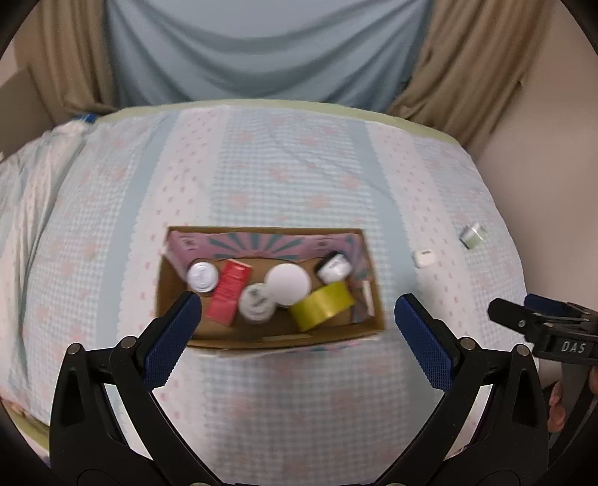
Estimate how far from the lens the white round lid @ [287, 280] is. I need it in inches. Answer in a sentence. The depth of the white round lid @ [287, 280] is 13.0 inches.
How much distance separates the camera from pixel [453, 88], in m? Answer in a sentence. In camera coordinates, pixel [453, 88] has a depth of 0.569 meters.
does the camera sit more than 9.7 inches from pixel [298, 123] Yes
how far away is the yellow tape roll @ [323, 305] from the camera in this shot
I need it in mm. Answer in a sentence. The distance from the camera to the yellow tape roll @ [323, 305] is 299 millimeters.
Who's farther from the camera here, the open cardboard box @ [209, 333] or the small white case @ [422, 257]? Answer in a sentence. Between the open cardboard box @ [209, 333] and the small white case @ [422, 257], the one lying at greater depth is the small white case.
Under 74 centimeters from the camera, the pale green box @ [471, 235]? Yes
